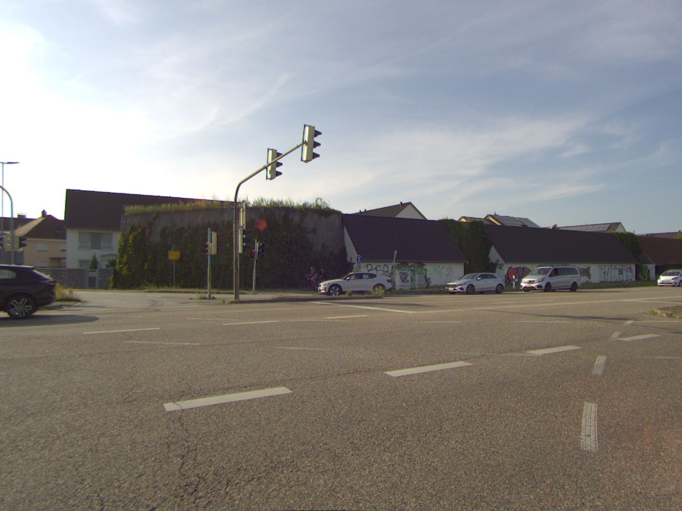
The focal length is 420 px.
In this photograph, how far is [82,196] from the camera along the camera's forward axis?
45.1 m

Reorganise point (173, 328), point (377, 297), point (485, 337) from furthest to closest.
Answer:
point (377, 297) > point (173, 328) > point (485, 337)

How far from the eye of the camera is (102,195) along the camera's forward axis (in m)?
46.5

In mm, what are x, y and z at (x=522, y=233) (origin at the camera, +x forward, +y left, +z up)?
(49248, -20904, 2473)

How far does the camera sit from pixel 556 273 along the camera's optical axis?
31574mm

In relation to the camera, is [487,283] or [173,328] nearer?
[173,328]

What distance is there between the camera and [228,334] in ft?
27.1

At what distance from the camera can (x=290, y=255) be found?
33.6 meters

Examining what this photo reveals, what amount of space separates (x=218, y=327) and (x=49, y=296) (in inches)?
266

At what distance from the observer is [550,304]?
1510cm

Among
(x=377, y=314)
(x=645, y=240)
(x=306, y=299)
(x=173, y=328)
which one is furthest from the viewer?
(x=645, y=240)

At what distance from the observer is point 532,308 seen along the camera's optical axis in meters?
13.6

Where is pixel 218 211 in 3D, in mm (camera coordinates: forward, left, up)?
(33337, 9788, 3437)

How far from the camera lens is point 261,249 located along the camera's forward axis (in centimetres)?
3235

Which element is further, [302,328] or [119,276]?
[119,276]

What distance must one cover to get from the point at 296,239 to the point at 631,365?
2885 centimetres

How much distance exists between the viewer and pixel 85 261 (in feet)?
137

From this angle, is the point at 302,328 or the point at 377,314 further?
the point at 377,314

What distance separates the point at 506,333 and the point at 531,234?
150 ft

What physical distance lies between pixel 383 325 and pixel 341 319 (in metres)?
1.53

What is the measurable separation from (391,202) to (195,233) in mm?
33000

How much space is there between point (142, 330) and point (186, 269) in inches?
1038

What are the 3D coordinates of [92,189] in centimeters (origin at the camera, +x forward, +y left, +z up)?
(4669, 2819, 720)
